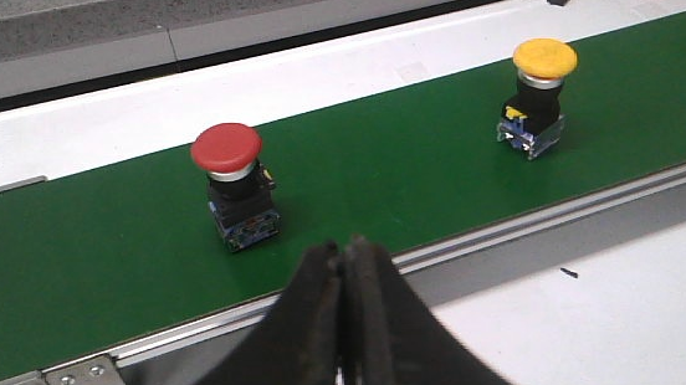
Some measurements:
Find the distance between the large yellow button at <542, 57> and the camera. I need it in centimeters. 37.7
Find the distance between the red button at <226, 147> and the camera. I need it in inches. 13.2
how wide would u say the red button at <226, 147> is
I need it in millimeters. 39
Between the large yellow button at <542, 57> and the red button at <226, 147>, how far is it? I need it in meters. 0.199
